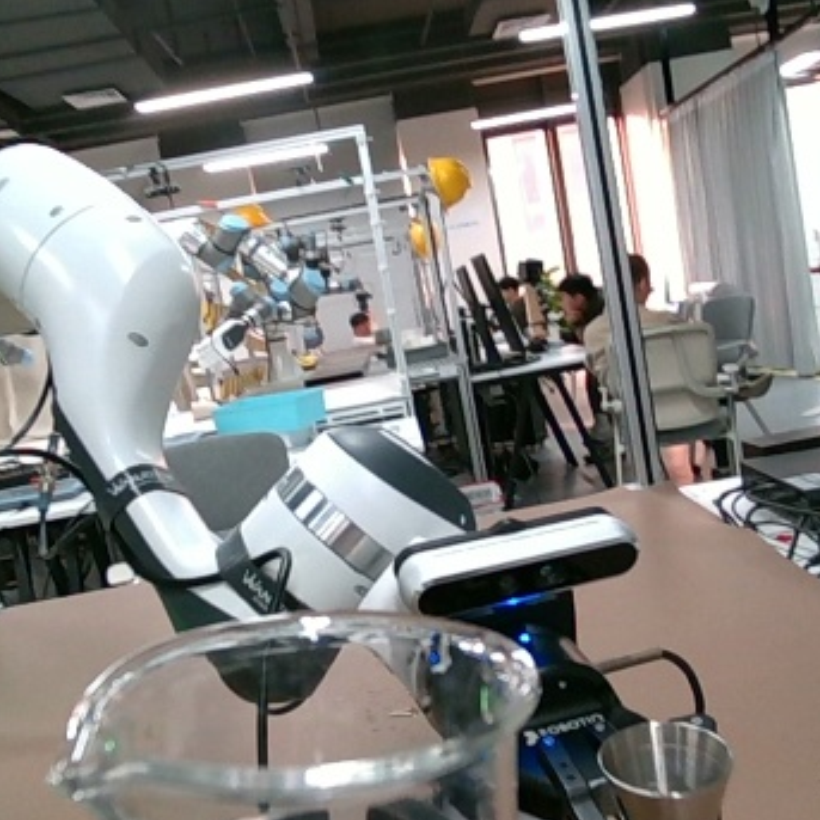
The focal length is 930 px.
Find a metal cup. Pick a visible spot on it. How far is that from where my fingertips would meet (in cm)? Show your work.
Where the fingertips would meet: pixel (355, 795), depth ≈ 16.4 cm
Metal cup: pixel (665, 785), depth ≈ 34.9 cm
Forward = object depth - fingertip depth = 34.9 - 16.4 = 18.5 cm
Right of the fingertips ≈ 10.5 cm
Down from the fingertips ≈ 6.4 cm
Straight-line distance = √(forward² + right² + down²) = √(18.5² + 10.5² + 6.4²) = 22.2 cm
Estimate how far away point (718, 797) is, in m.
0.327
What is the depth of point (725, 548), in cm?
116.9
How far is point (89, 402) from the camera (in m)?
0.576
